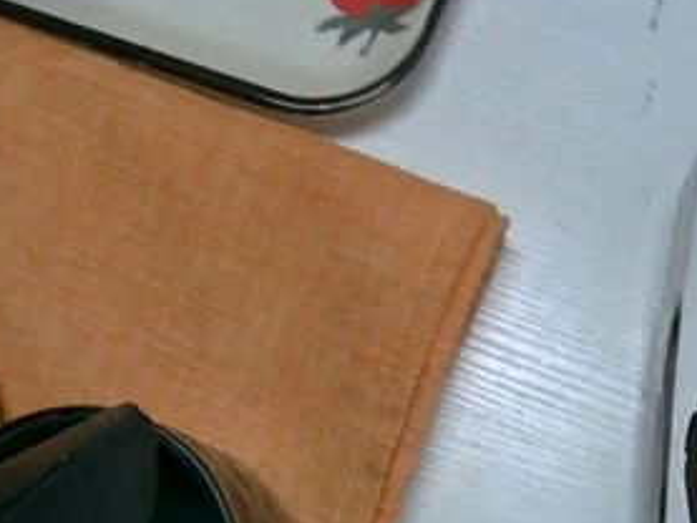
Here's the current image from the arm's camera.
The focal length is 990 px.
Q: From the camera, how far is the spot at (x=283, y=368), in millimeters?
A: 337 millimeters
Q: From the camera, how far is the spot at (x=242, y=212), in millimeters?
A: 347 millimeters
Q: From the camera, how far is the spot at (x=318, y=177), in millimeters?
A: 342 millimeters
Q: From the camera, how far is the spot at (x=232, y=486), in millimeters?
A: 269 millimeters
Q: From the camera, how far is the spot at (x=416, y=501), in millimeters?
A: 336 millimeters
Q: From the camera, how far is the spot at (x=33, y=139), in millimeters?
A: 365 millimeters
